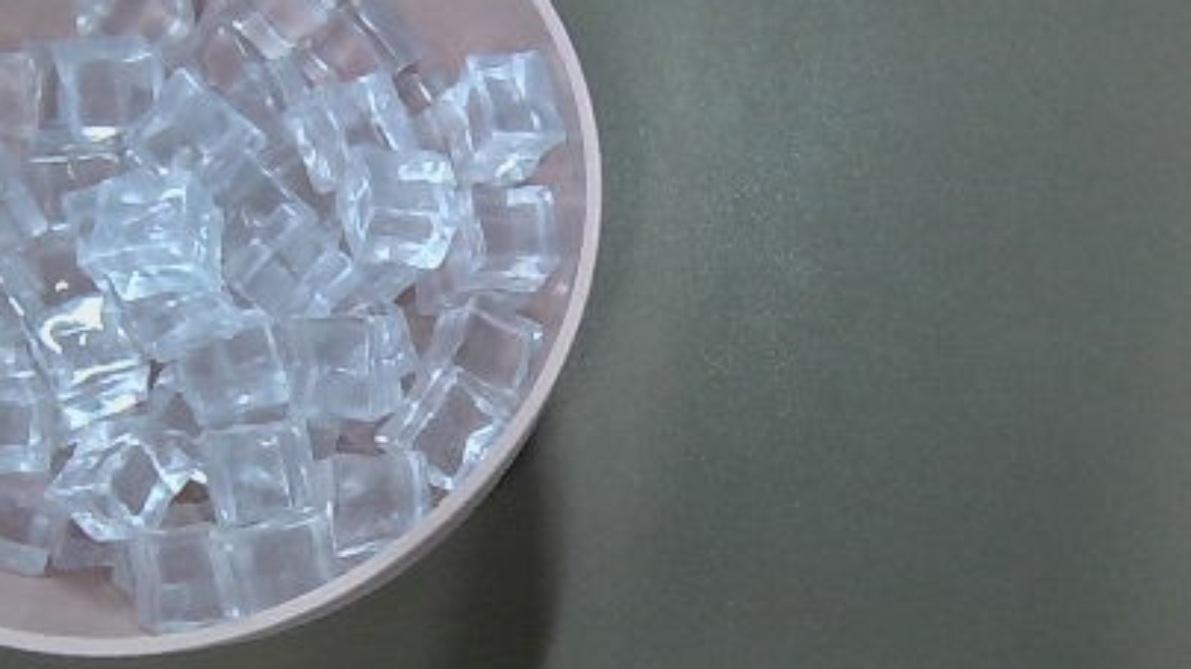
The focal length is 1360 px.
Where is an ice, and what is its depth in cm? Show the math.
Position in the image: (396, 198)
Edge pixels: (336, 205), (457, 212)
Size in the image = √((457 - 336)² + (212 - 205)²) = 121 px
Actual size ≈ 3.0 cm
Distance from the camera = focal length · actual size / size in the image = 1360 · 3.0 / 121 = 33.7 cm
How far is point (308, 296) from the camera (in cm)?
32.9
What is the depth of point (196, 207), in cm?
32.2
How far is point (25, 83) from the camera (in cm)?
34.7
